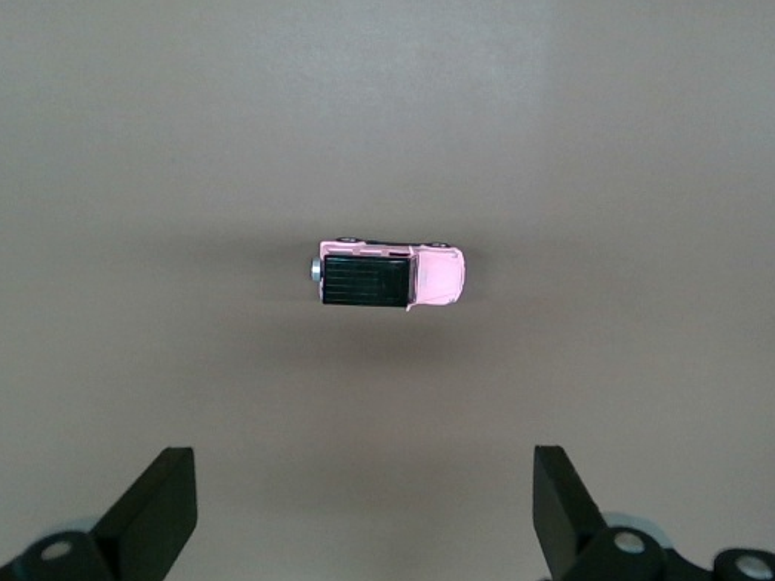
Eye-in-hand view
Does the direction the gripper faces take it within 1.5 inches of the pink jeep toy?
(A) No
(B) Yes
Answer: B
What is the forward (approach-axis) distance from the jaw tips to the pink jeep toy?
(A) 22.1 inches
(B) 12.3 inches
Answer: B
